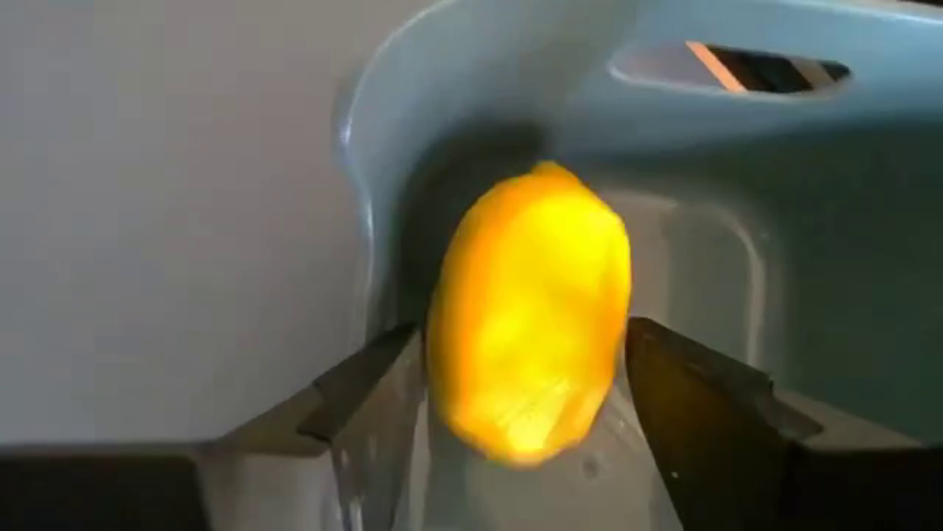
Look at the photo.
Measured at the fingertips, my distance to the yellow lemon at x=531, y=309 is 1.1 centimetres.
